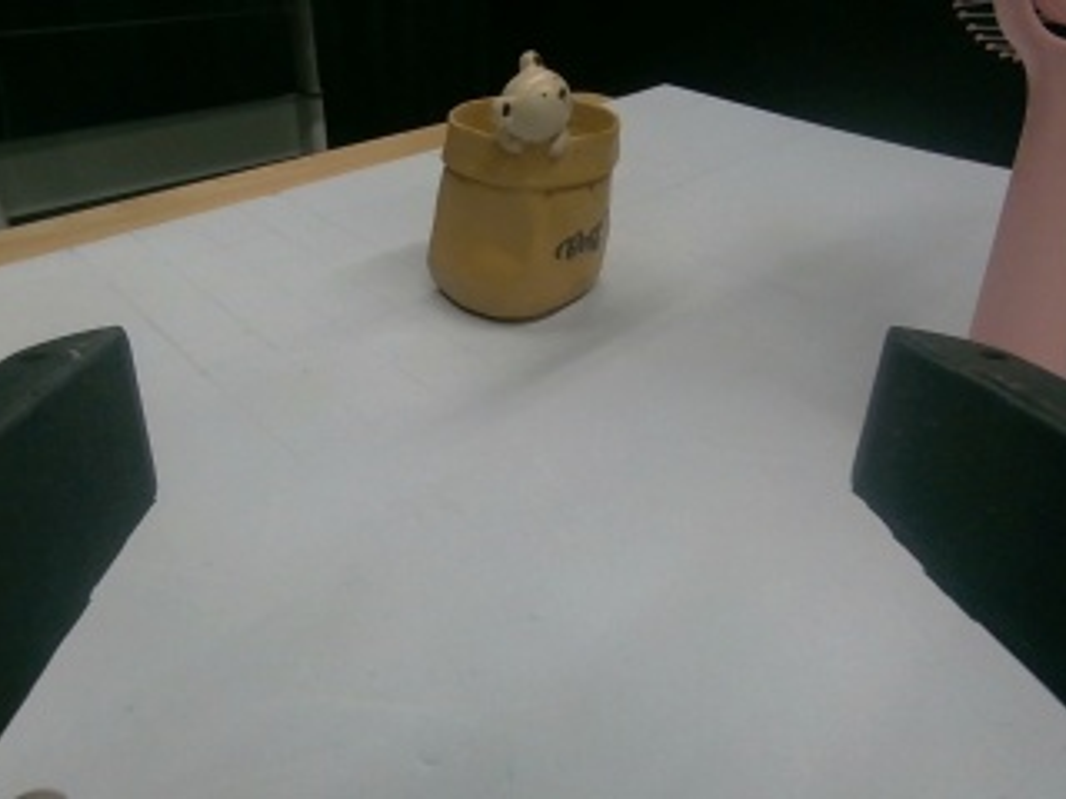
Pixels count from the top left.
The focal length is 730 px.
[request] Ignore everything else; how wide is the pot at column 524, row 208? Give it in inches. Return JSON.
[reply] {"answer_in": 2.9}
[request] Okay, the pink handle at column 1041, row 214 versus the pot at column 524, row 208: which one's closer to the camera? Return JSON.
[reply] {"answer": "pink handle"}
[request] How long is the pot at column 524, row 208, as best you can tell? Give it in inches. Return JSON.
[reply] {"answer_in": 4.1}
